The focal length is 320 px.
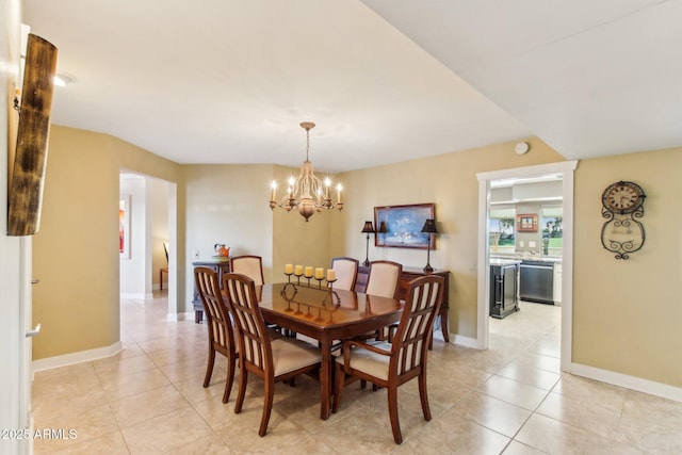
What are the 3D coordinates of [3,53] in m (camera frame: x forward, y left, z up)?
(0.76, 0.81, 0.41)

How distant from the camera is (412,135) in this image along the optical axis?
11.7 ft

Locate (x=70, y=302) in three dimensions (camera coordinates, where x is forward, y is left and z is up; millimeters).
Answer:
(3418, 2899, -801)

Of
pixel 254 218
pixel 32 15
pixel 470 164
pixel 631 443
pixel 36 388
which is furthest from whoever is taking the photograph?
pixel 254 218

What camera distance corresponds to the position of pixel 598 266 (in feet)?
10.3

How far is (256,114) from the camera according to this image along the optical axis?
2955mm

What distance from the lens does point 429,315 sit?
2.35 m

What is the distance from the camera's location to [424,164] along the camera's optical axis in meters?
4.54

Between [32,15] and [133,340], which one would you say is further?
[133,340]

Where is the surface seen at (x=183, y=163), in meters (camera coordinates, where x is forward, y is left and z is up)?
(5.13, 2.53, 1.03)

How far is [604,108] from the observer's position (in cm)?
194

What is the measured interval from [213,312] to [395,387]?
1690mm

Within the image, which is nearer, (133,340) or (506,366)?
(506,366)

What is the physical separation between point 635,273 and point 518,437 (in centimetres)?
197

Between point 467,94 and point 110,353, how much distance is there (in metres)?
4.51

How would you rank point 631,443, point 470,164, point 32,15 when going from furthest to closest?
point 470,164 → point 631,443 → point 32,15

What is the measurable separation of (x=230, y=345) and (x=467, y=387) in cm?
216

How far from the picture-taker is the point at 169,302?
506 centimetres

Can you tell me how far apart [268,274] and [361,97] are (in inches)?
133

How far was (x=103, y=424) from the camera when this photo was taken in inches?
91.8

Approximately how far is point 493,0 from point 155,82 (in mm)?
2295

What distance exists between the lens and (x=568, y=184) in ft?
10.9

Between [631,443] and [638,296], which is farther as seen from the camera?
[638,296]
